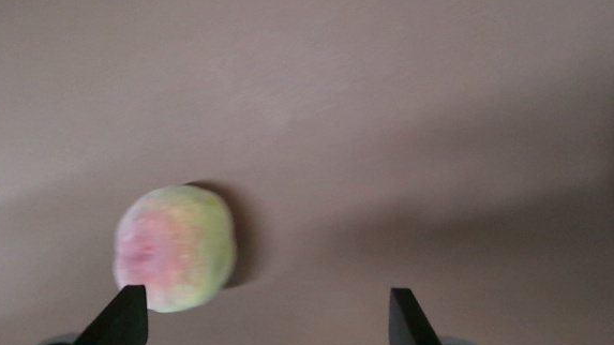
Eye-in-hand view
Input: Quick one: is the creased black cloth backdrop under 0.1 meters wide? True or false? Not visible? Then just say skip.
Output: skip
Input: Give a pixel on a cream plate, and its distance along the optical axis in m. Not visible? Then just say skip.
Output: skip
